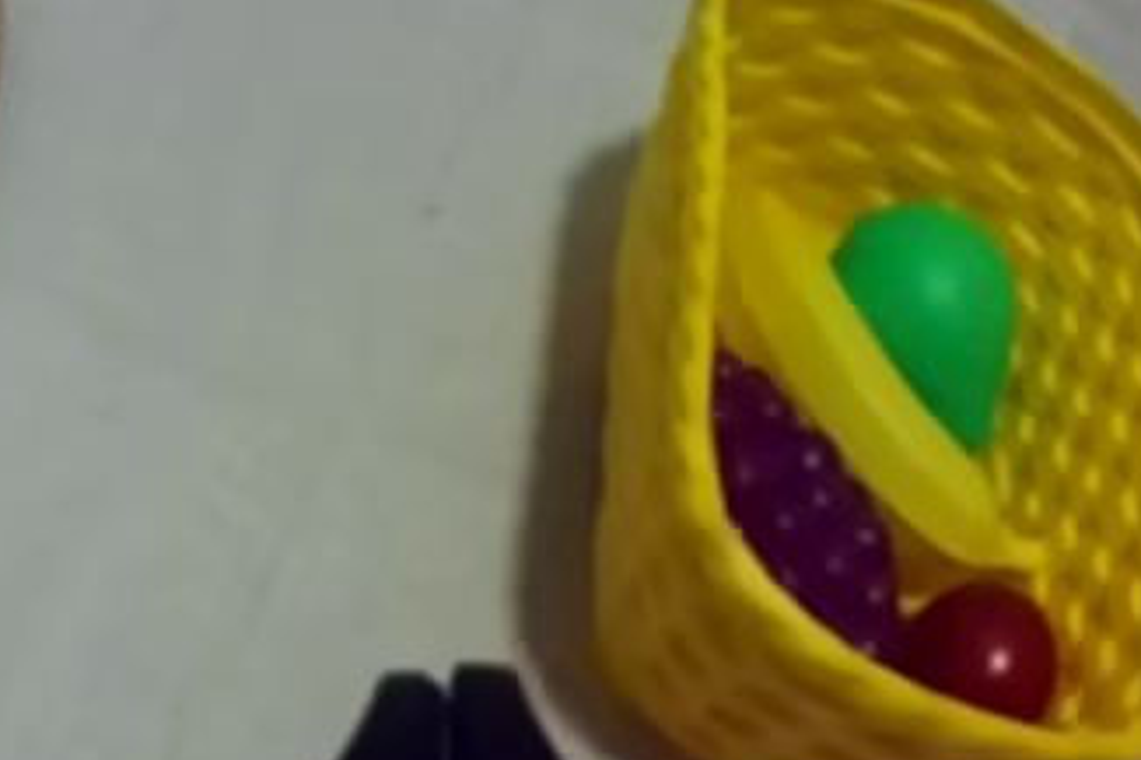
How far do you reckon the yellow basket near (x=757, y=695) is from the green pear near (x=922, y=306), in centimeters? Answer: The distance is about 14.3 centimeters.
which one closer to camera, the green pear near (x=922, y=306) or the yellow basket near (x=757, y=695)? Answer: The yellow basket, it seems.
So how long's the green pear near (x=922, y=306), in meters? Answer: That's around 0.066 meters.
